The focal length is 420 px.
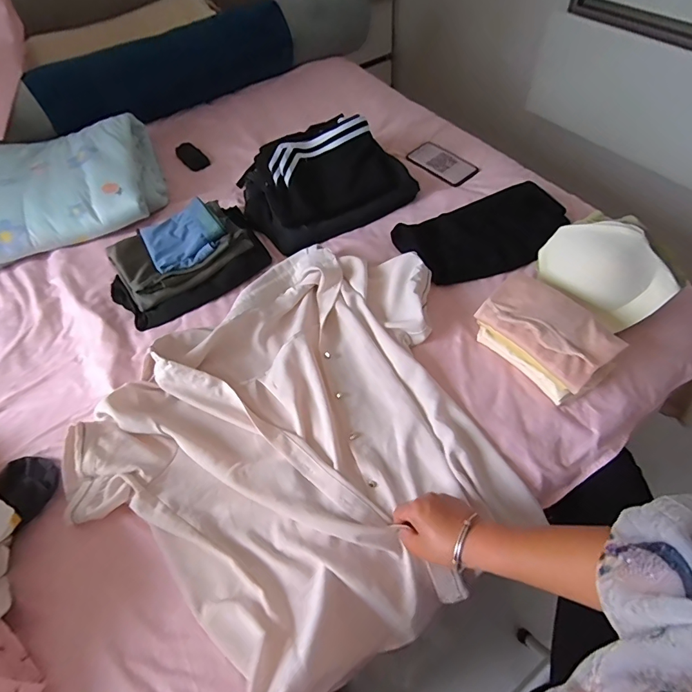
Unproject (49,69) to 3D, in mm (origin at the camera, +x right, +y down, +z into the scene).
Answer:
(-733, -684, 1040)

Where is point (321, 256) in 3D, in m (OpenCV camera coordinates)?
(-0.044, -0.163, 0.762)

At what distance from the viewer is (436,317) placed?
0.716m

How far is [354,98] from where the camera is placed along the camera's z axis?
1146 millimetres

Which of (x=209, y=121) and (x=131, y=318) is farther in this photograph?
(x=209, y=121)

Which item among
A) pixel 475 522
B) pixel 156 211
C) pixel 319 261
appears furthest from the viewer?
pixel 156 211

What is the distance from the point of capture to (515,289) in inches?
26.09

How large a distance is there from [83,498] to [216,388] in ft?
0.728

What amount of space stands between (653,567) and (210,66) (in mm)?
1456

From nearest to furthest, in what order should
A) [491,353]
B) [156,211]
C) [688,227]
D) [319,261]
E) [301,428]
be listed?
[301,428] → [491,353] → [319,261] → [156,211] → [688,227]

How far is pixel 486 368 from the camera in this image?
0.662 meters

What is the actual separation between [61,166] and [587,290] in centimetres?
107.9

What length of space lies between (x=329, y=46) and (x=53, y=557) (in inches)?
57.10

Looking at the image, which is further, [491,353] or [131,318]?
[131,318]

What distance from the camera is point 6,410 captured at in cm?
68.8

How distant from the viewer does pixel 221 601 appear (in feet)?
1.621

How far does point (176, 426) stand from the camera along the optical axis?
2.000ft

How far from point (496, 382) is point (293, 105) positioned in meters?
0.984

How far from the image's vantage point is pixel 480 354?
0.685 m

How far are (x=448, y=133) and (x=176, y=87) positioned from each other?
78.5cm

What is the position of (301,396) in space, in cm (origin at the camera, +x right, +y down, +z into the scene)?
(-6.7, 7.6, 63.7)

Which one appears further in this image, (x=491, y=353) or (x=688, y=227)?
(x=688, y=227)

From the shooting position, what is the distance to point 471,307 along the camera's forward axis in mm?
721
